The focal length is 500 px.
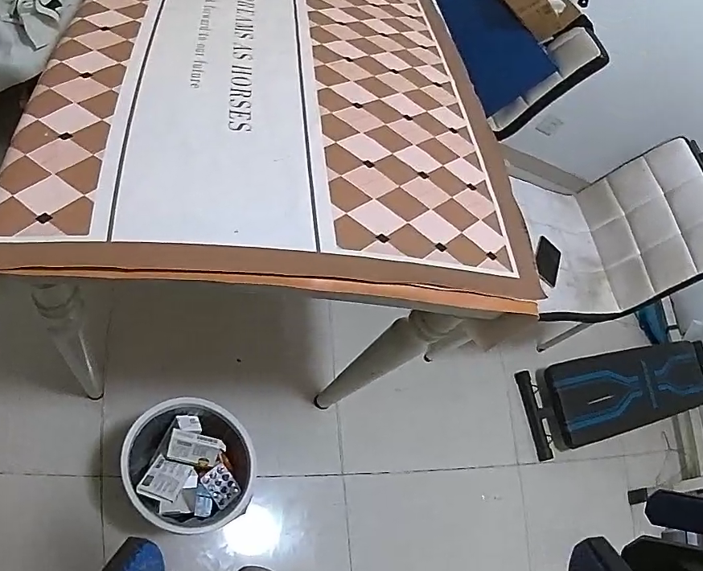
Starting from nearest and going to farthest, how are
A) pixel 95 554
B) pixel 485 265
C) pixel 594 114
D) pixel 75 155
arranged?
pixel 75 155 < pixel 485 265 < pixel 95 554 < pixel 594 114

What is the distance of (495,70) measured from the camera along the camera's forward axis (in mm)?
1242

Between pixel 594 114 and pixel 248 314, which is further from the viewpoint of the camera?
pixel 594 114

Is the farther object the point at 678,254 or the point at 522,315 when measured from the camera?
the point at 678,254

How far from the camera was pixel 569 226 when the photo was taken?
1.30 metres

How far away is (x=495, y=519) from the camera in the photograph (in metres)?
1.25

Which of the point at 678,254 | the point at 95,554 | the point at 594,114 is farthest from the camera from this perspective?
the point at 594,114

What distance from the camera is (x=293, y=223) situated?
1.755ft

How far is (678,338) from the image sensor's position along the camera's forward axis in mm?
1893

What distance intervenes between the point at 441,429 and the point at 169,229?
105.2 centimetres

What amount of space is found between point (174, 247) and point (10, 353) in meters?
0.81

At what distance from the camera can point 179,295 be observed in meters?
1.20

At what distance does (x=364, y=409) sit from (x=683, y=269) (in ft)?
3.04

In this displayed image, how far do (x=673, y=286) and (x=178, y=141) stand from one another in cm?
117.3

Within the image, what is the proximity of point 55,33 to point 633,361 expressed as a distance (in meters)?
2.03

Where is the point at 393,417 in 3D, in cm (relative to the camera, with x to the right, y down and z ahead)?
(11.2, 34.9, 127.3)

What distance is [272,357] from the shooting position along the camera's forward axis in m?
1.21

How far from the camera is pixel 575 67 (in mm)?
1144

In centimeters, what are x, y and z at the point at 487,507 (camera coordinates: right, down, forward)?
(38.9, 61.6, 126.0)

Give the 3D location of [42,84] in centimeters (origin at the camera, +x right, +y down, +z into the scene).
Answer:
(-38.0, -27.7, 49.8)

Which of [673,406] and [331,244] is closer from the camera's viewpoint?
[331,244]

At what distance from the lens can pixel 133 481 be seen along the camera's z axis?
0.75 m

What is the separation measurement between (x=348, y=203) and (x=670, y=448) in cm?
200.5
